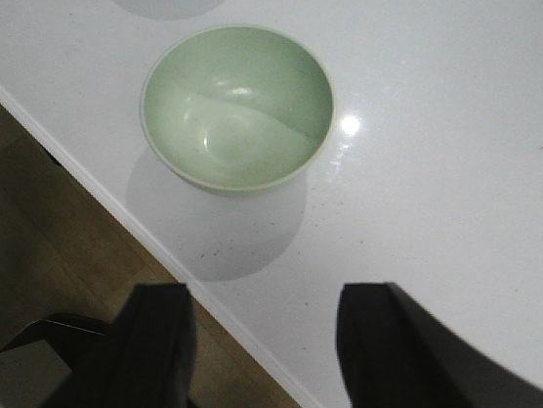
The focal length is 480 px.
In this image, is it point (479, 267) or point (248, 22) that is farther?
point (248, 22)

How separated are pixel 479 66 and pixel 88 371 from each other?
0.424 metres

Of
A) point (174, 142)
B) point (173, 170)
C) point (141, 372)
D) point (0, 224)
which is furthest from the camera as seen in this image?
point (0, 224)

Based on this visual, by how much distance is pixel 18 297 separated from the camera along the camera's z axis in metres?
1.096

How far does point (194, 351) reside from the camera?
0.109m

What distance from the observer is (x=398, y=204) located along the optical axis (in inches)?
14.42

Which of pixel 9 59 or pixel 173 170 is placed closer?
pixel 173 170

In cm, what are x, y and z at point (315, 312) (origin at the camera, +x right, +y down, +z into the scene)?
(3.0, 7.4, 33.4)

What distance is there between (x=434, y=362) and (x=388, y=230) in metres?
0.284

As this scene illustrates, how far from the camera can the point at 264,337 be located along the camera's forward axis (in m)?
0.327

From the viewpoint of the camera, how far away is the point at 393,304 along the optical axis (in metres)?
0.101

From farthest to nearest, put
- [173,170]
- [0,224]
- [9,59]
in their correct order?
[0,224] → [9,59] → [173,170]

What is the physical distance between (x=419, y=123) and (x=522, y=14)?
16.0 centimetres

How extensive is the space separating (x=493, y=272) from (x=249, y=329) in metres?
0.177

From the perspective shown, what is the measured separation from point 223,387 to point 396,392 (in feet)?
3.389

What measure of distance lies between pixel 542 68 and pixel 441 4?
0.341 ft

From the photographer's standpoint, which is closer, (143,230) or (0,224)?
(143,230)

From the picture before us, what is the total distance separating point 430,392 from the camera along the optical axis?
0.258ft

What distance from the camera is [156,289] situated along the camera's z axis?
0.105 m

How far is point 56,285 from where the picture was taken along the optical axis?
110.8 centimetres

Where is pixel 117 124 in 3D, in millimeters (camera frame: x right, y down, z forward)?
(-123, -63, 380)

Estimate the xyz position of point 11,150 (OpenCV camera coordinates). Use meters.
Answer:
(-0.670, -0.138, 1.221)

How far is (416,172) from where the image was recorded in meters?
0.377
